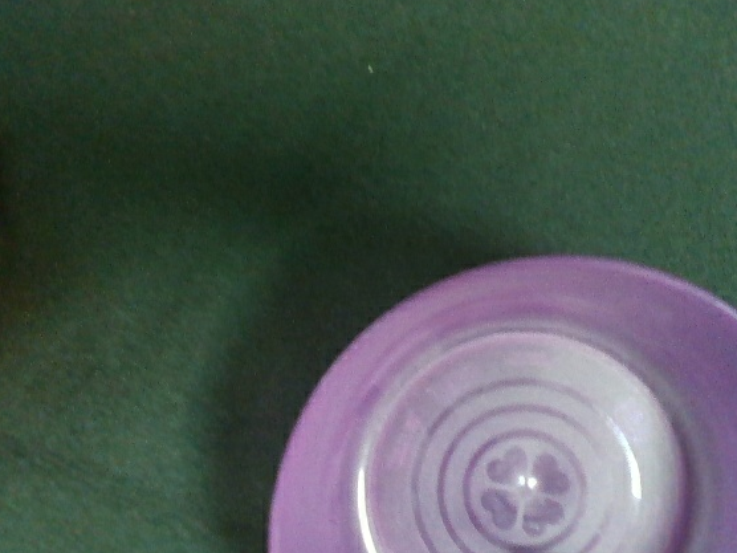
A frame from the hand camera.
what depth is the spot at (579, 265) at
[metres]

Looks like 0.173 meters.

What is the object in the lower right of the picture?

A purple bowl.

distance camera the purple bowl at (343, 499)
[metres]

The camera is 0.200 meters from the purple bowl at (343, 499).

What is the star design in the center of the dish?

It is a four-leaf clover, not a star.

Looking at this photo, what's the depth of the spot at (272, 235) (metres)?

Close to 0.207 meters.

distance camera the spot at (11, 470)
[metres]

0.208 meters, roughly.

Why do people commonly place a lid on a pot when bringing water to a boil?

A lid traps heat and steam, so the water boils sooner.

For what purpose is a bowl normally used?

Holding or serving food.

